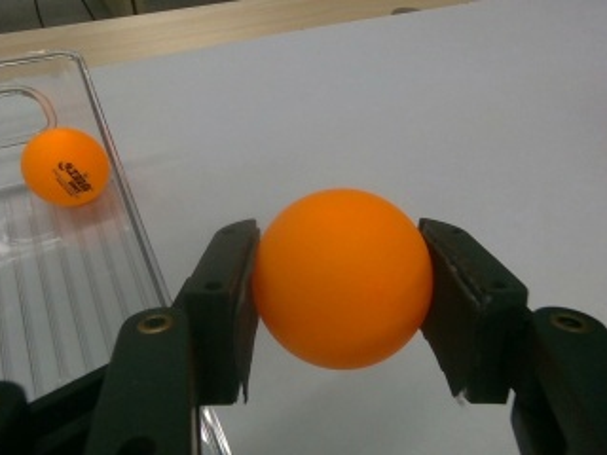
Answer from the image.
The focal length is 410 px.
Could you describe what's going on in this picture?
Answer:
A dark gripper is holding a plain orange ball between its two fingers above a pale surface. To the left, another orange ball with dark printing on it sits in a clear, ridged plastic tray. A strip of light wood runs along the top of the view.
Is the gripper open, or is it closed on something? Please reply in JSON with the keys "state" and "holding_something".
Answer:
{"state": "closed on an object", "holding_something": true}
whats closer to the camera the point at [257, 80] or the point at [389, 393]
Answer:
That would be the point at [389, 393].
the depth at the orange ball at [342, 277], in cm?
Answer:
Approximately 7.0 cm.
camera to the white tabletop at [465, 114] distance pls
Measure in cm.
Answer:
Estimated at 31.8 cm.
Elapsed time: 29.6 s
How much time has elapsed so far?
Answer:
The elapsed time is 29.6 s.
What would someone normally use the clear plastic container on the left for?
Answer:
It is normally used for holding or storing small items.
